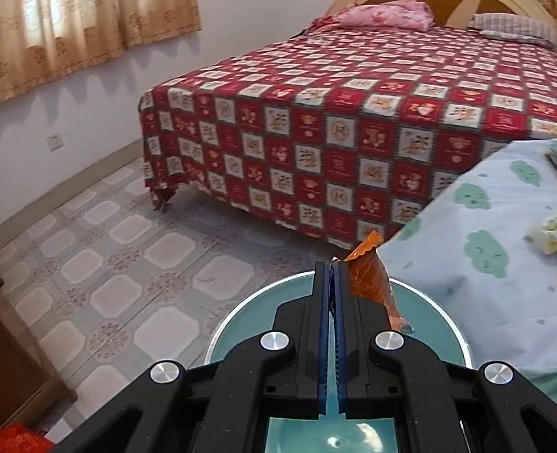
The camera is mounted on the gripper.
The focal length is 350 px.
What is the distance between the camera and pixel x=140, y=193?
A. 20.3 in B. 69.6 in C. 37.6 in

B

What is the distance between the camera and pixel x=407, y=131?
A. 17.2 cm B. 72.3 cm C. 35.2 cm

B

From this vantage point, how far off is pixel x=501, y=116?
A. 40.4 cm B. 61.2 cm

B

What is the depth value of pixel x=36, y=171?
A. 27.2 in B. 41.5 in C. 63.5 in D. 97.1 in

C

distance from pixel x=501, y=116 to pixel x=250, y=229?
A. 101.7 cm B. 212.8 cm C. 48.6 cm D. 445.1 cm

A

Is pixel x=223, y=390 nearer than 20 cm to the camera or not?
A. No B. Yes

B

